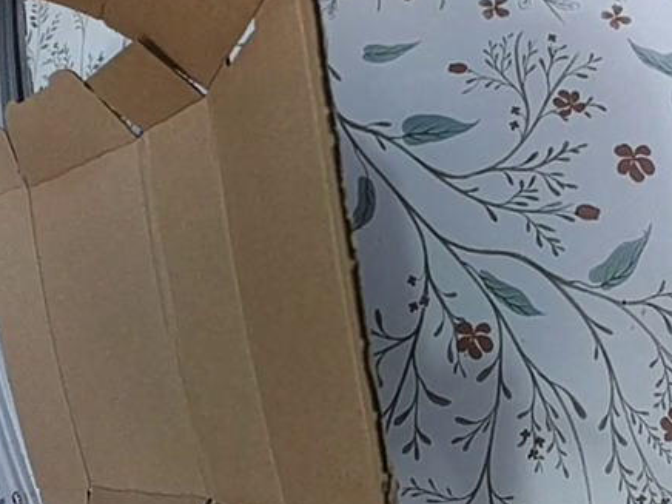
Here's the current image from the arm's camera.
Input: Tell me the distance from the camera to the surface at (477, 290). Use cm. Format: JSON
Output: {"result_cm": 19.9}
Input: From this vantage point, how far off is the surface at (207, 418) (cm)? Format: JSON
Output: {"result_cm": 21.7}
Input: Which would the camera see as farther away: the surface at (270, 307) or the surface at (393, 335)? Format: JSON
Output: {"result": "surface at (393, 335)"}
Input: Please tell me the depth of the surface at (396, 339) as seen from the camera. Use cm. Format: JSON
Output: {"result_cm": 20.8}
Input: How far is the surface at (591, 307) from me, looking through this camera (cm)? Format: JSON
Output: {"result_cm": 18.1}
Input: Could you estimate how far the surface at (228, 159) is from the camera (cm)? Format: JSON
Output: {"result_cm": 18.8}
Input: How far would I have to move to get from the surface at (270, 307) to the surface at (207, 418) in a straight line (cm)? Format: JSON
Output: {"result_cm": 8.1}
